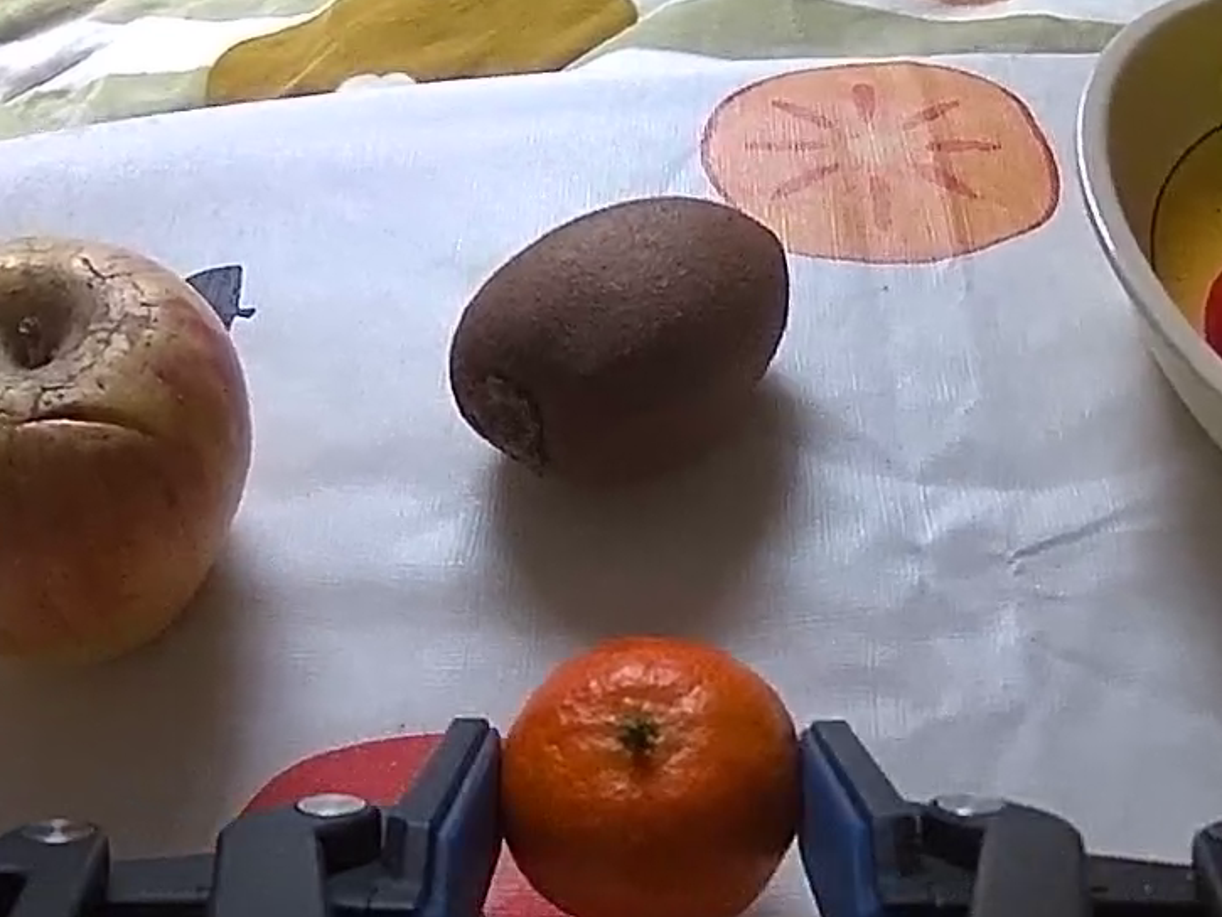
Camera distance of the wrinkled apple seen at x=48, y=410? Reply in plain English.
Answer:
It's 17.3cm away.
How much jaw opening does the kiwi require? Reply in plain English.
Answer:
About 6.4cm.
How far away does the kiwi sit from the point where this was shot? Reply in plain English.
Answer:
Depth: 21.1cm.
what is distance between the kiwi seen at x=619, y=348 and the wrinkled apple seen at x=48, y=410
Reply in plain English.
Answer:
The distance is about 9.3cm.
